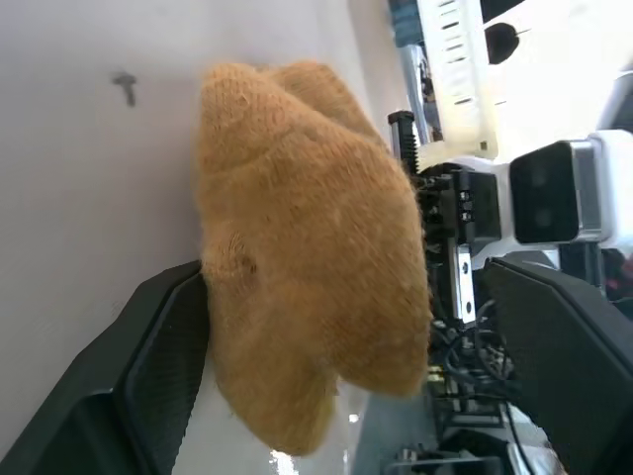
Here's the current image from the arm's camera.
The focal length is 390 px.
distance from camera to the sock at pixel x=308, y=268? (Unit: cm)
7.4 cm.

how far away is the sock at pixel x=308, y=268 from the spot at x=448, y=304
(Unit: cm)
13.9 cm.

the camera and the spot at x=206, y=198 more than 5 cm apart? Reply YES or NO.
YES.

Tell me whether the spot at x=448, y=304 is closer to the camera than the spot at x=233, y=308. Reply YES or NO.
NO.

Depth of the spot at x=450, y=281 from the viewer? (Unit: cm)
19.2 cm.

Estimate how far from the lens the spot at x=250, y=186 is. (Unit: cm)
8.1 cm.

